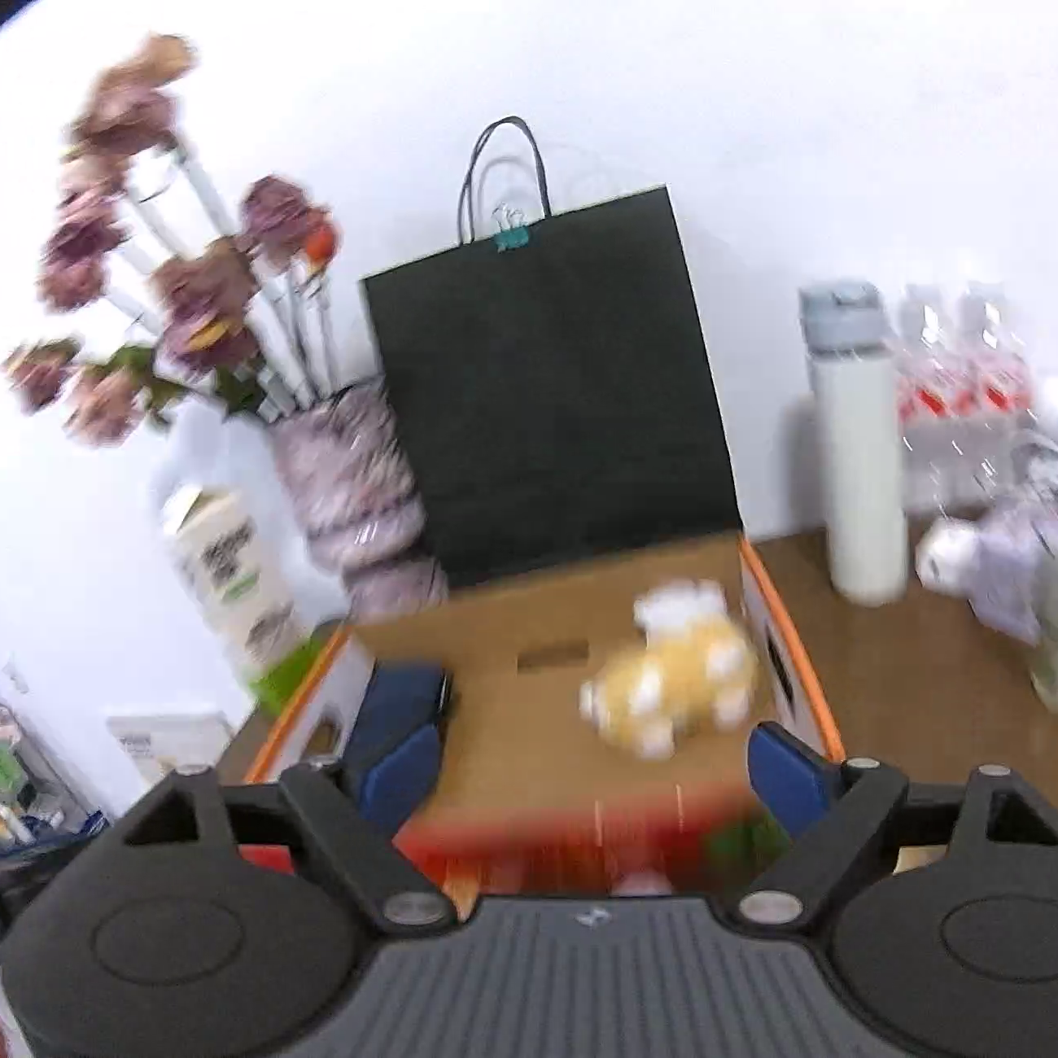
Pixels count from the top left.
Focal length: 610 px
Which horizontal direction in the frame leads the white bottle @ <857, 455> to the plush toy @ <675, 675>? left
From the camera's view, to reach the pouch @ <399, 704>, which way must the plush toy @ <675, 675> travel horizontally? left
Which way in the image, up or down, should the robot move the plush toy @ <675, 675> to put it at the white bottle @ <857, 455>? up
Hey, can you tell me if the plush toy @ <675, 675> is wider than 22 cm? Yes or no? no
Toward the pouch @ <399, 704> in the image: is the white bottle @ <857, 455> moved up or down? down
